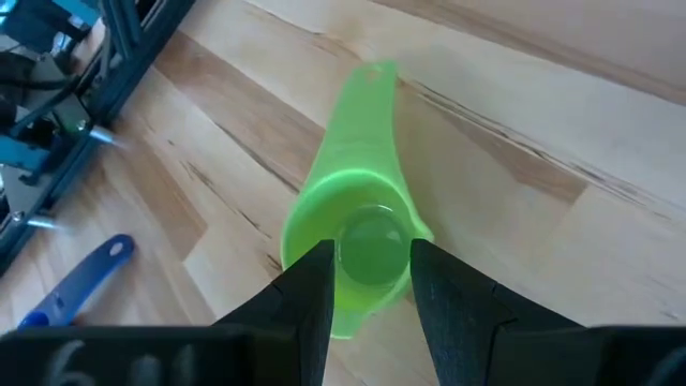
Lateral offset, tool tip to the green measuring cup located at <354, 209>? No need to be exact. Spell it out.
Left: six millimetres.
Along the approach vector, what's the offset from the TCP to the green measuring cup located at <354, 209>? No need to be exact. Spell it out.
Fifty millimetres.
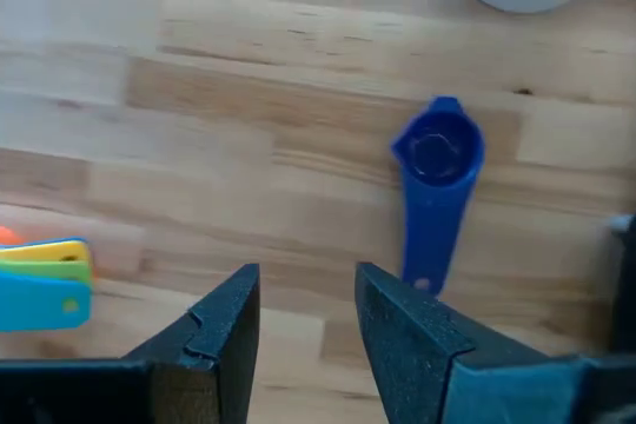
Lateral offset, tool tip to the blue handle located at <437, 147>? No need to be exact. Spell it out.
Right: ninety-nine millimetres.
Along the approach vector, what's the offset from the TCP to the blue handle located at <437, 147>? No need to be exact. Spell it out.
One hundred sixty-one millimetres.
